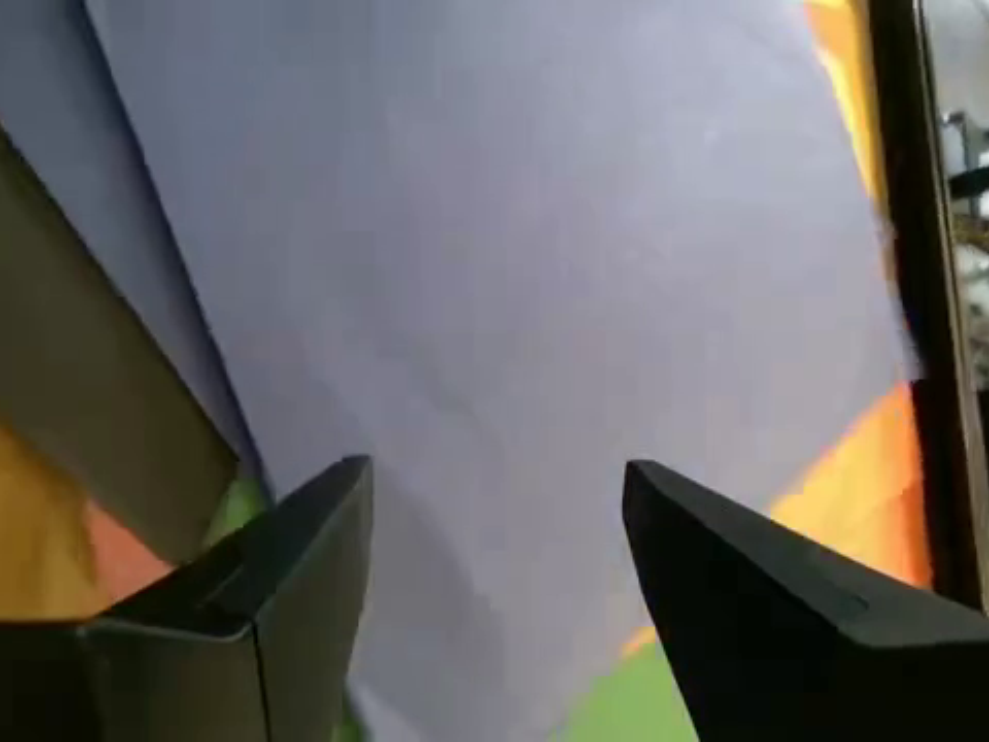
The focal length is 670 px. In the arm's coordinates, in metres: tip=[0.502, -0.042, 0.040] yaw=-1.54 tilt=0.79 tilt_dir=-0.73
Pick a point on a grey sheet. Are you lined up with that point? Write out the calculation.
Grey sheet: pixel (516, 198)
Spot straight below the gripper: (359, 488)
Gap right in the image ≈ 0.048 m
Gap up in the image ≈ 0.083 m
Image right, in the arm's axes = (cos(yaw), sin(yaw)) = (cos(-1.54), sin(-1.54)) = (0.031, -1.000)
Image up, in the arm's axes = (-sin(yaw), cos(yaw)) = (1.000, 0.031)
Move = gap right · image right + gap up · image up = 0.048 · (0.031, -1.000) + 0.083 · (1.000, 0.031) = (0.084, -0.045) m
Goal = tip + move = (0.502, -0.042) + (0.084, -0.045) = (0.586, -0.087) m
Length of the move = √(0.084² + (-0.045)²) = 0.095 m
Lined up (within 0.02 m)? 0.095 ≥ 0.02, so no
